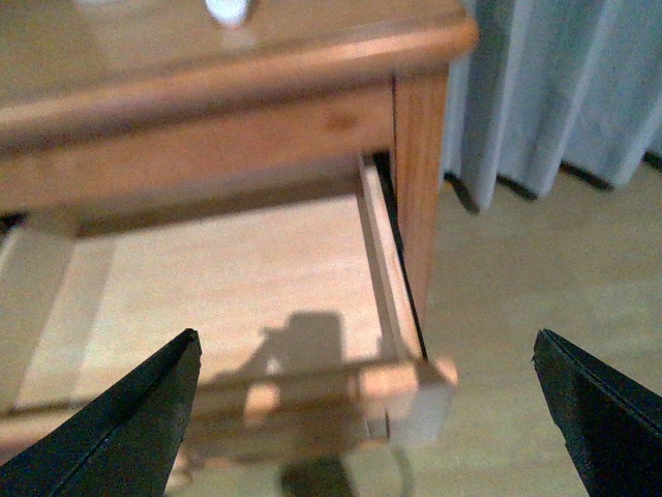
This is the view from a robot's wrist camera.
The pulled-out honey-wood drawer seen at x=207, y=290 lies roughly 335 millimeters from the fingertips.
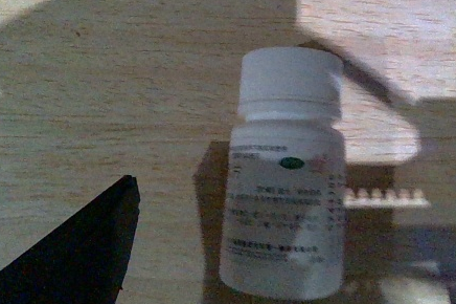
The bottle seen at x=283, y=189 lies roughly 9 millimeters from the fingertips.
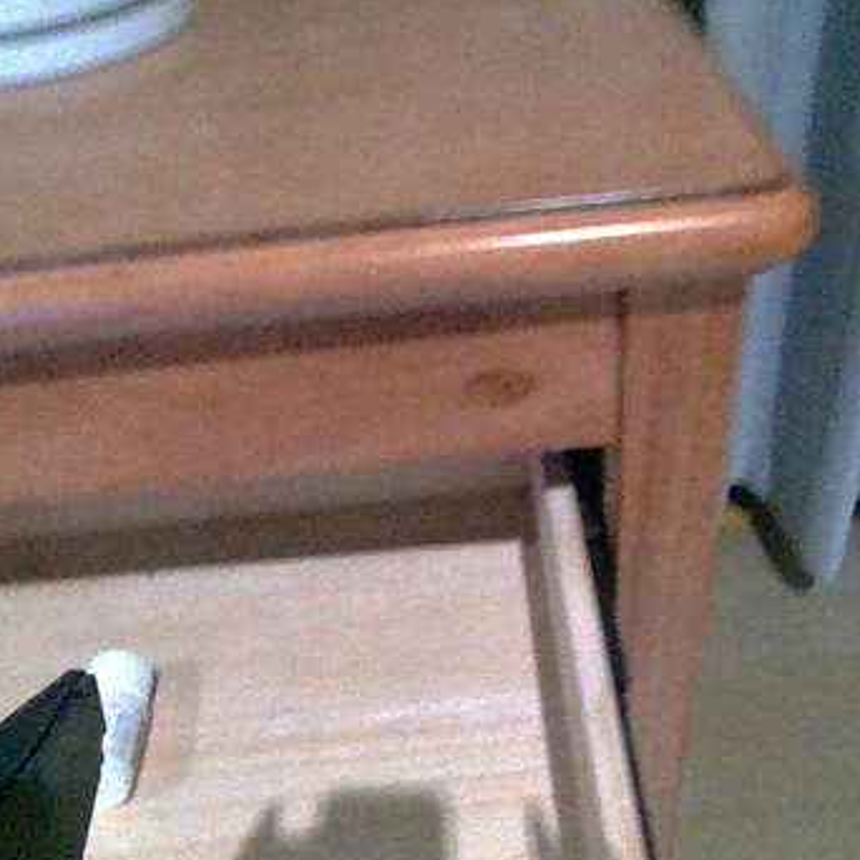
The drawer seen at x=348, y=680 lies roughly 335 millimeters from the fingertips.
